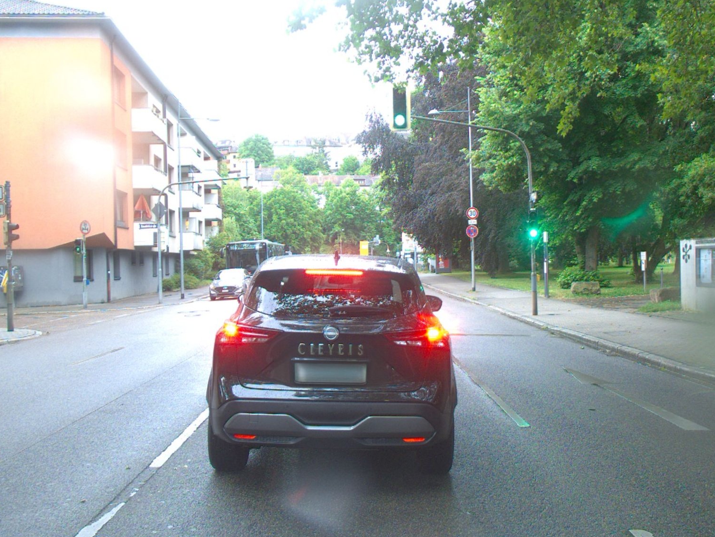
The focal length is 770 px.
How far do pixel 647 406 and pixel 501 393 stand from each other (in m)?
1.72

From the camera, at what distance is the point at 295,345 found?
5134mm

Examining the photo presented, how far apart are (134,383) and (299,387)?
587cm

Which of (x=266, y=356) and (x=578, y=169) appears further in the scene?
(x=578, y=169)

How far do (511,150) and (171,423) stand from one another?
27040mm

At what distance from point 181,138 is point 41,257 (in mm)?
22727

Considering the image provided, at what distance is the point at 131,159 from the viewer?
3871 cm

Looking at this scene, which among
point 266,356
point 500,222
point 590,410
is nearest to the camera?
point 266,356

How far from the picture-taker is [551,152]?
33041 mm

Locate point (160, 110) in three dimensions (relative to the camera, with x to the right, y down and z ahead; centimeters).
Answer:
(-1194, -910, 4648)

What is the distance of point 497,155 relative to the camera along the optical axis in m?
33.7

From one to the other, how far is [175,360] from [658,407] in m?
7.65

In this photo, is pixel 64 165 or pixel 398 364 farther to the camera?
pixel 64 165

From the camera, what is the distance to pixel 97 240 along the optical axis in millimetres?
34211

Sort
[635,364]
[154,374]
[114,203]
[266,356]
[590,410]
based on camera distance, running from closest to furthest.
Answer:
[266,356] < [590,410] < [154,374] < [635,364] < [114,203]

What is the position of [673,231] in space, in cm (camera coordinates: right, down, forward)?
(1375, -153, 3307)

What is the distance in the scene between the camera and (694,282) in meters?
20.2

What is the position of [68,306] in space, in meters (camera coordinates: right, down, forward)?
(-12.70, 1.57, 33.82)

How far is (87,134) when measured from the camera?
3344cm

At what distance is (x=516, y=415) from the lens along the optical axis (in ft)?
26.4

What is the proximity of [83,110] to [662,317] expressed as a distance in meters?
25.4

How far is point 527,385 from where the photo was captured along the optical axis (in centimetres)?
1001
